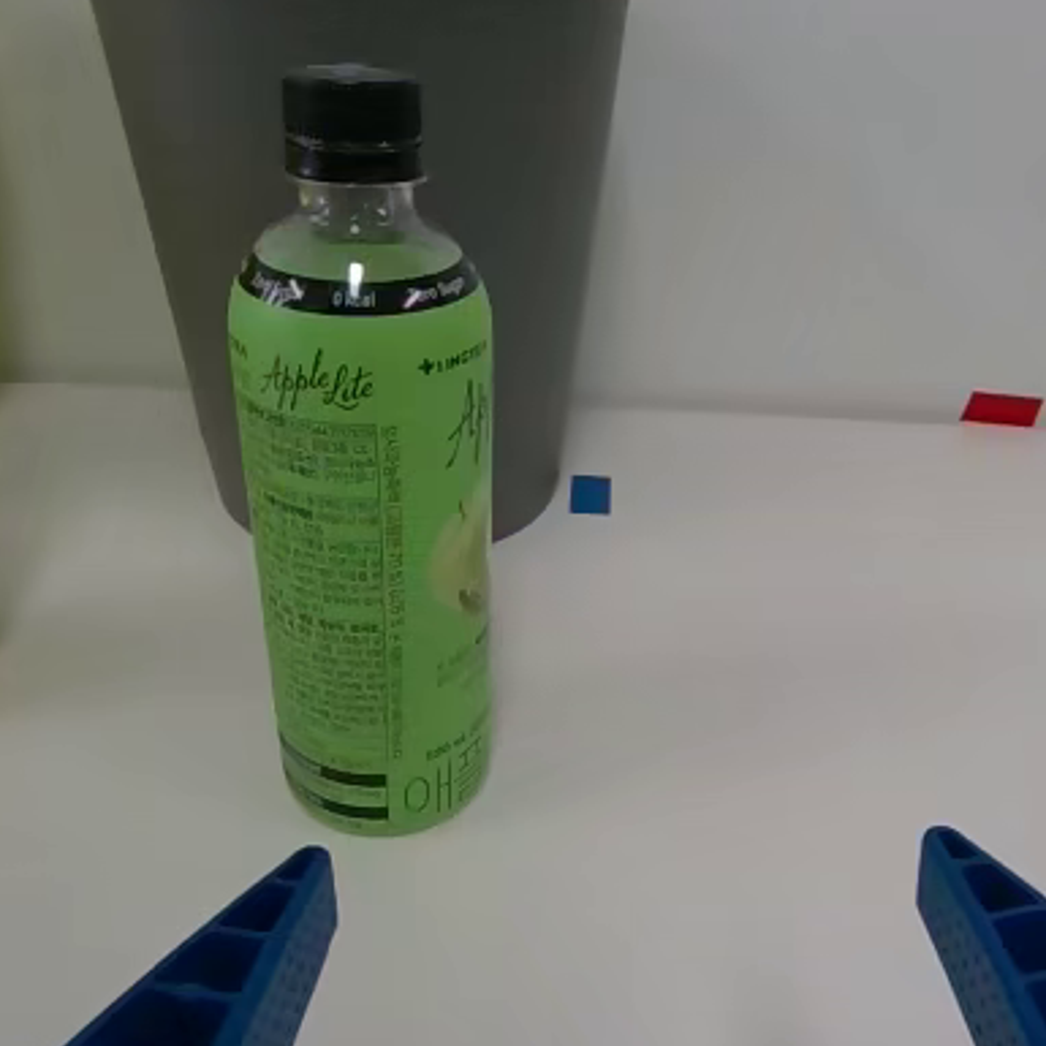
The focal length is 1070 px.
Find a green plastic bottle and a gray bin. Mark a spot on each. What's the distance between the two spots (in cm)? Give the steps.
Green plastic bottle: at (370, 476), depth: about 25.0 cm
Gray bin: at (517, 177), depth: about 37.6 cm
Difference across the image: about 11.7 cm
Depth difference = 37.6 - 25.0 = 12.6 cm
Straight-line distance = sqrt(difference across the image^2 + depth difference^2) = sqrt(11.7^2 + 12.6^2) = 17.2 cm
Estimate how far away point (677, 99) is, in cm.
51.9
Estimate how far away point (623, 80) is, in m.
0.512
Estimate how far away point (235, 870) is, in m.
0.304
